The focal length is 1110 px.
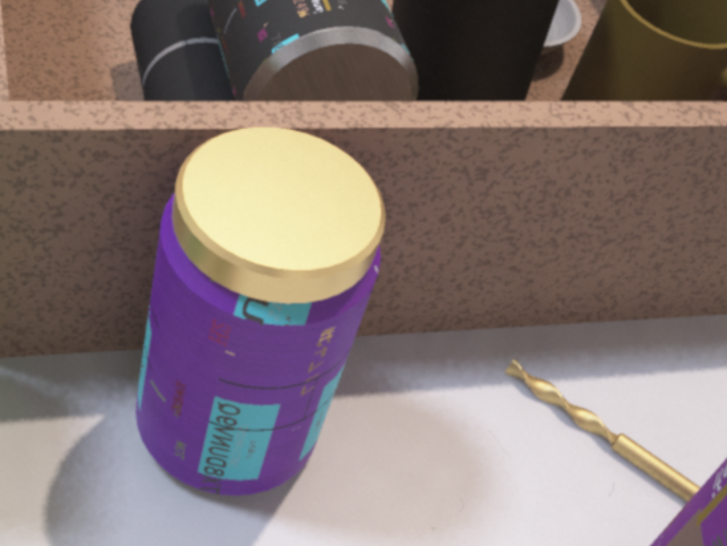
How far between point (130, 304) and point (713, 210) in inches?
9.69

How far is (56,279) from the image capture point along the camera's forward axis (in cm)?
40.7

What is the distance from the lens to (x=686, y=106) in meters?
0.442

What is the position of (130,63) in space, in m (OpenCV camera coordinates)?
(-0.120, -0.108, 0.568)

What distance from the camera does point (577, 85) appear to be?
1.901ft

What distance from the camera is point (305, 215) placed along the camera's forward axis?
343 millimetres

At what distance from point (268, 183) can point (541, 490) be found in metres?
0.186

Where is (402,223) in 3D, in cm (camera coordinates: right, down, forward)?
(1.5, -1.9, 43.4)

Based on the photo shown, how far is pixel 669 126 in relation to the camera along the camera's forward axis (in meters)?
0.432

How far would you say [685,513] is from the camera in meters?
0.386

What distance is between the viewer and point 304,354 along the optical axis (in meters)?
0.353

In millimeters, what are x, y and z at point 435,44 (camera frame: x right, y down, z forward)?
(34, -107, 526)

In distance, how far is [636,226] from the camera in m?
0.475

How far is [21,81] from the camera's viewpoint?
1.770 ft
